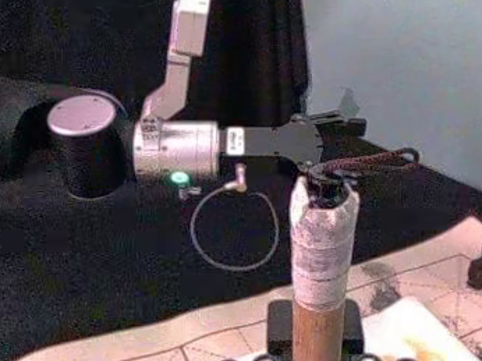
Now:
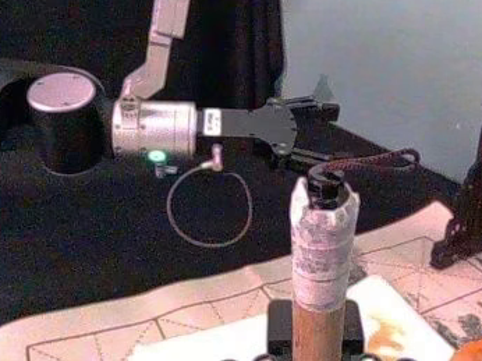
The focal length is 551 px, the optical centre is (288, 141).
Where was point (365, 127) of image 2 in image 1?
[394, 141]
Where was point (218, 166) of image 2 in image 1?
[242, 186]
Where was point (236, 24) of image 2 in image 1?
[259, 39]
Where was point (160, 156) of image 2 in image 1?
[183, 178]
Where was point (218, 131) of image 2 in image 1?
[241, 150]
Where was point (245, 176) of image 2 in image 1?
[271, 196]
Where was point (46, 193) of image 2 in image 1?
[72, 215]
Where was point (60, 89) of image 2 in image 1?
[80, 112]
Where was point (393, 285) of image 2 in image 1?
[429, 307]
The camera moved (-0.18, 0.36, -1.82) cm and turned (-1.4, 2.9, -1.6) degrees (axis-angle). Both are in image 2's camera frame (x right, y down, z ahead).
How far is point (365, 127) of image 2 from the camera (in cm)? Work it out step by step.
In image 1: (394, 141)
Lens distortion: small
Corrected for the turn = (394, 141) rotated by (1.4, -2.9, 1.6) degrees = (366, 130)
Disparity in y = 130 - 127 = 3 px, too small to triangulate
Depth by eye ≈ 91.7 cm
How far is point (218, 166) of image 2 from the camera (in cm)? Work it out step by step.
In image 1: (242, 186)
Lens distortion: small
Corrected for the turn = (242, 186) rotated by (1.4, -2.9, 1.6) degrees = (213, 171)
Disparity in x = 213 - 218 = -5 px, too small to triangulate
Depth by eye ≈ 50.3 cm
